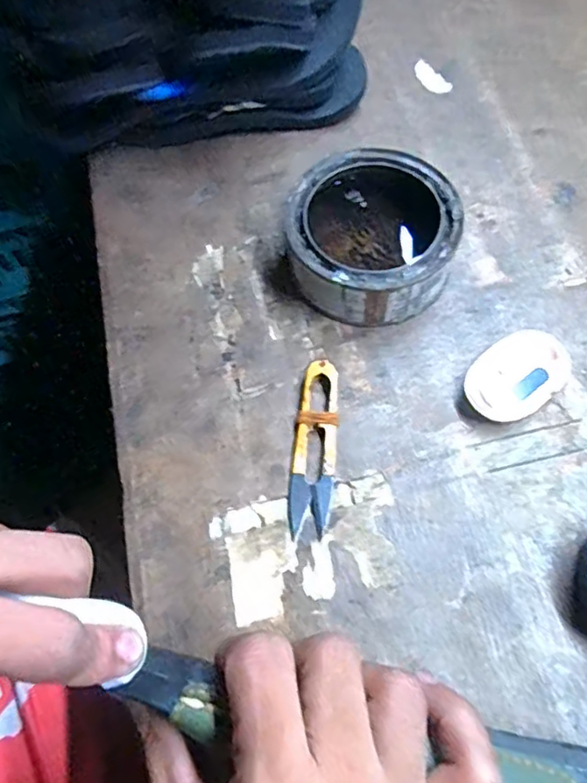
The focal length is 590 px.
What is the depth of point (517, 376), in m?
0.330
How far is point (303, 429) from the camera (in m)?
0.326
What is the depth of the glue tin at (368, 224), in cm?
36.8
